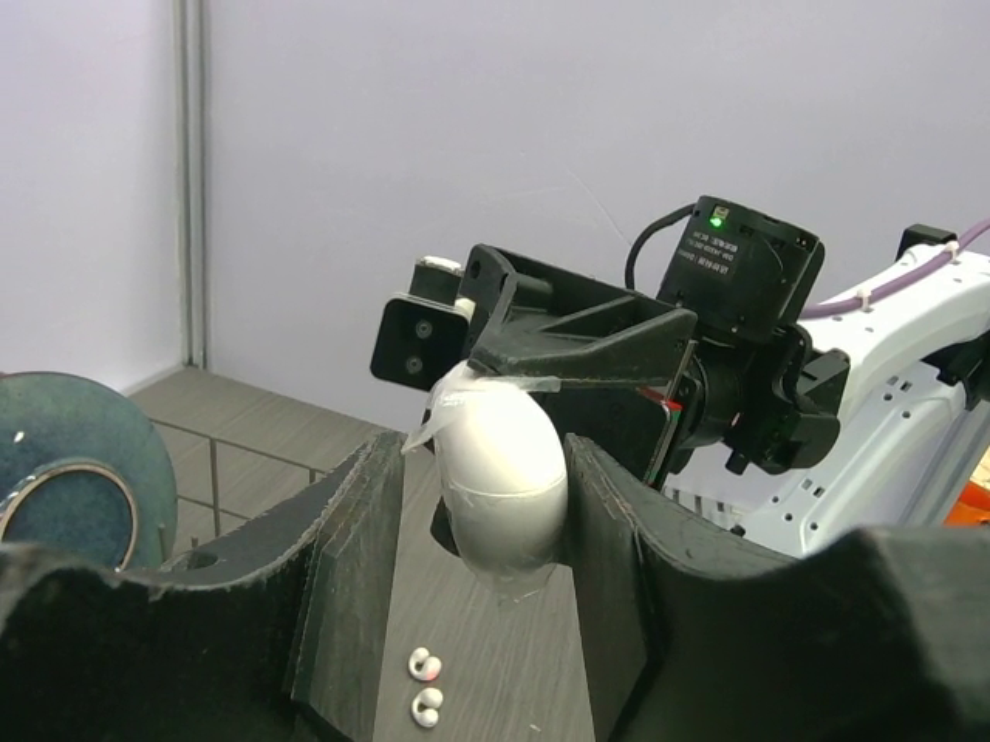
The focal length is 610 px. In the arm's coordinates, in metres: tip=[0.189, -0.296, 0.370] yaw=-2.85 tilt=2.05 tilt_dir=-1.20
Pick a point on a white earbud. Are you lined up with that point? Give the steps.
White earbud: pixel (427, 704)
Going straight down, the gripper lands at: (482, 448)
Offset right in the image ≈ 0.007 m (as if seen from straight overhead; perspective puts the point's pixel left of the landing spot)
Offset up in the image ≈ 0.202 m (as if seen from straight overhead; perspective puts the point's pixel below the landing spot)
Image right, in the arm's axes = (cos(yaw), sin(yaw)) = (cos(-2.85), sin(-2.85)) = (-0.958, -0.287)
Image up, in the arm's axes = (-sin(yaw), cos(yaw)) = (0.287, -0.958)
Move = offset right · image right + offset up · image up = 0.007 · (-0.958, -0.287) + 0.202 · (0.287, -0.958) = (0.051, -0.196) m
Target = tip + move = (0.189, -0.296) + (0.051, -0.196) = (0.240, -0.492) m
Length of the move = √(0.051² + (-0.196)²) = 0.203 m
Lined up (within 0.02 m)? 0.203 ≥ 0.02, so no
